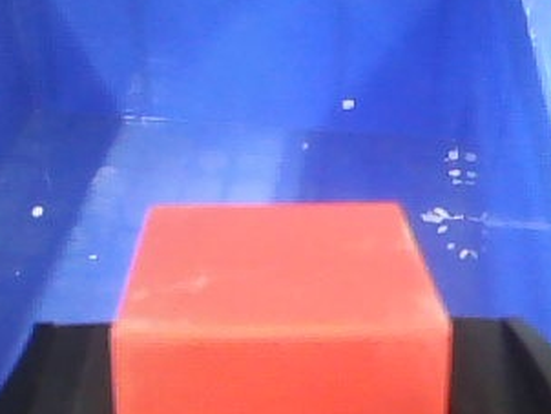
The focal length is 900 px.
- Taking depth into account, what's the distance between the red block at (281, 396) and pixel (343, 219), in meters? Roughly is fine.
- approx. 0.03 m
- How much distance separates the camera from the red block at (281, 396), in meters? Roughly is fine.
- approx. 0.09 m
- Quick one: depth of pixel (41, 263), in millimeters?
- approx. 535 mm
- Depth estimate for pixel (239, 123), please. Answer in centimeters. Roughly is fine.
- approx. 64 cm
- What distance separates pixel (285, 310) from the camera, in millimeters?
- approx. 94 mm
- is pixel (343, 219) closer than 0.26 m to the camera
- yes
